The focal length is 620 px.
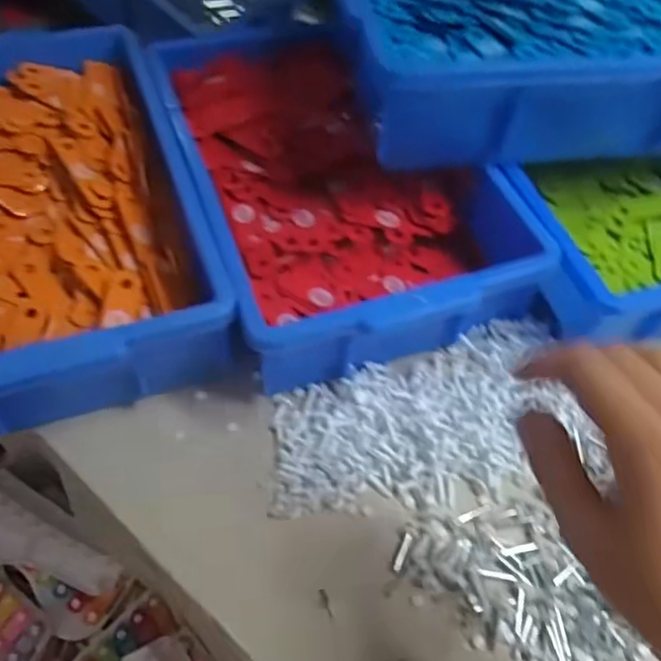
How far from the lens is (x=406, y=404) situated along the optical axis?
472 mm

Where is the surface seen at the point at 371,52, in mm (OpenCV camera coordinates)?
(30, -201, 453)

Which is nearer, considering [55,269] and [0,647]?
[55,269]

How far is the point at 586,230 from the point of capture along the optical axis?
597 millimetres

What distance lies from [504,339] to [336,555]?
0.222 meters

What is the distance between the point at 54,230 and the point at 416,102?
1.035ft

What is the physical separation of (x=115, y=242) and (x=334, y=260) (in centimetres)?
18.3

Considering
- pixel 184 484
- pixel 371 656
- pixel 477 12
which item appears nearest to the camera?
pixel 371 656

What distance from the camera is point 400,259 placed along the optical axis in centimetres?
55.6

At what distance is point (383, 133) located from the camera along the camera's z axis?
1.567ft

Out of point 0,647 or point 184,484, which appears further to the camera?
point 0,647

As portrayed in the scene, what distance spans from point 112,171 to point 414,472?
35.3 centimetres

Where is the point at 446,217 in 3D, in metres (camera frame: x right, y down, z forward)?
(0.101, -0.099, 0.547)

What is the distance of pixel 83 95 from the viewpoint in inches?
22.62

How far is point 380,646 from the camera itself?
1.278ft

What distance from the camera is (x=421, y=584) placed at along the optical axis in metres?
0.411

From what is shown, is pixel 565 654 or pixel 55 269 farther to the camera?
pixel 55 269

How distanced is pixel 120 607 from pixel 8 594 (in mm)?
145

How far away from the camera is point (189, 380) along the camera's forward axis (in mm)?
486

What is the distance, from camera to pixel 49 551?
2.826 ft

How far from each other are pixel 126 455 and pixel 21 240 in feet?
0.699

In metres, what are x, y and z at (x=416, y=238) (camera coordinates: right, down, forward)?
(0.077, -0.083, 0.562)

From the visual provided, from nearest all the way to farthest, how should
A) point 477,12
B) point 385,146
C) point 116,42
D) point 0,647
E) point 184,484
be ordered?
1. point 184,484
2. point 385,146
3. point 477,12
4. point 116,42
5. point 0,647
